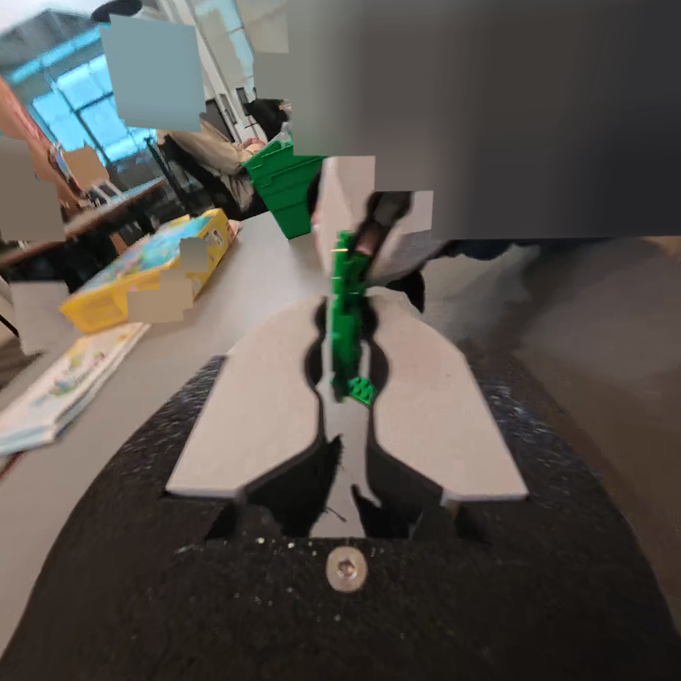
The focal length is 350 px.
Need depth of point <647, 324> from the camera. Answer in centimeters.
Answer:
Roughly 21.0 cm
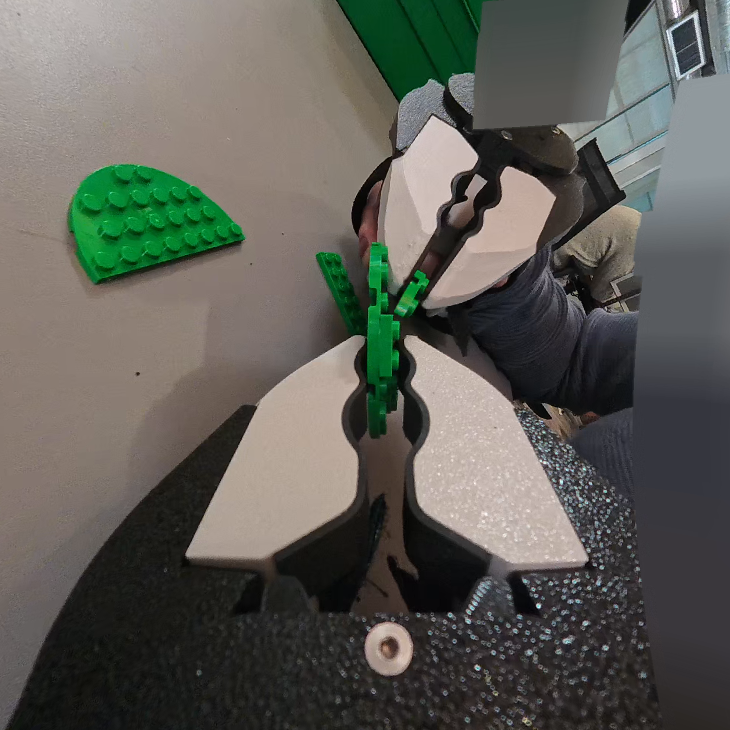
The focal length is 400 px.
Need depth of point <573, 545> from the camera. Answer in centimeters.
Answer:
Roughly 6.4 cm
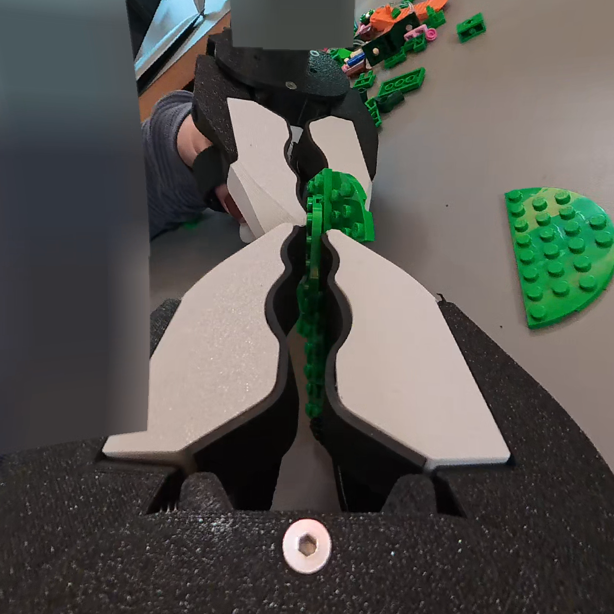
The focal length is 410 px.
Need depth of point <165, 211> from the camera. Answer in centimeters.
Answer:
Roughly 31.3 cm
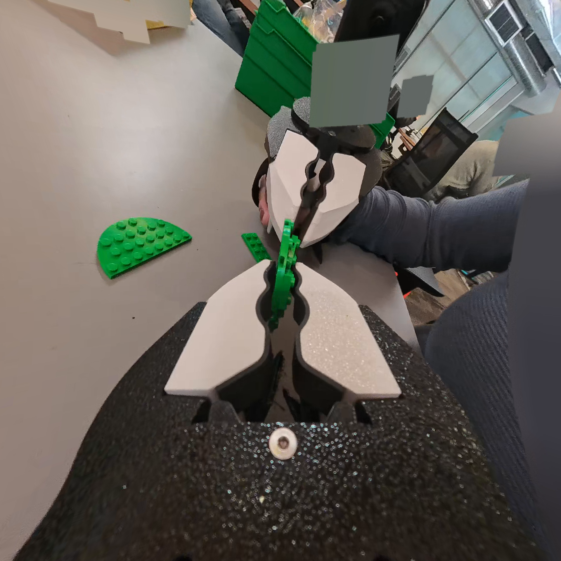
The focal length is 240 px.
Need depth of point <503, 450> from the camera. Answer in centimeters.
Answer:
Roughly 19.6 cm
